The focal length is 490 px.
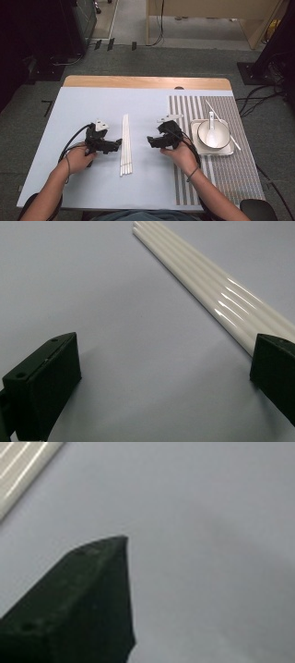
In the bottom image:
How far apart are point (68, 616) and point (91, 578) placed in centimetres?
1.0

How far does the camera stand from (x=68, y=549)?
159 millimetres

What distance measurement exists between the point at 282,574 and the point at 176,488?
0.145ft

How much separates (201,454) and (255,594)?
0.051 meters

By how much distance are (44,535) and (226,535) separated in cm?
5.8

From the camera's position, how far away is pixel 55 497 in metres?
0.168

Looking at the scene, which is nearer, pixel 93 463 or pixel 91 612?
pixel 91 612

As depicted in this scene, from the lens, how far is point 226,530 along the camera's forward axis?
146 mm

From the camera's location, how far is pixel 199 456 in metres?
0.159

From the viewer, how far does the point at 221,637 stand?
0.134 meters

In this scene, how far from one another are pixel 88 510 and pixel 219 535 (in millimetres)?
43

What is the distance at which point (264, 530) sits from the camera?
0.466ft

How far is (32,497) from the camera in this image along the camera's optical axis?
170 mm

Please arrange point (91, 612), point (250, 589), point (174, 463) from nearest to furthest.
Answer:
point (91, 612)
point (250, 589)
point (174, 463)

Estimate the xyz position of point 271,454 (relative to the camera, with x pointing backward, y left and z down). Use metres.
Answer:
(-0.151, -0.039, -0.031)

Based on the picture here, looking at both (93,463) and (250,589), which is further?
(93,463)

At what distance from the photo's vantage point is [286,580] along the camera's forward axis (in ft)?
0.442

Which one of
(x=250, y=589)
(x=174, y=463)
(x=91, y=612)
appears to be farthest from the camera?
(x=174, y=463)

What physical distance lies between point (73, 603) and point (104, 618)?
0.012m

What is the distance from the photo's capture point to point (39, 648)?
0.070 m

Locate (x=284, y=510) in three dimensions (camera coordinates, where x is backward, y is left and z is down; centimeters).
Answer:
(-14.3, -4.1, -1.3)

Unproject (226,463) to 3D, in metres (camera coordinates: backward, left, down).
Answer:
(-0.155, -0.025, -0.029)
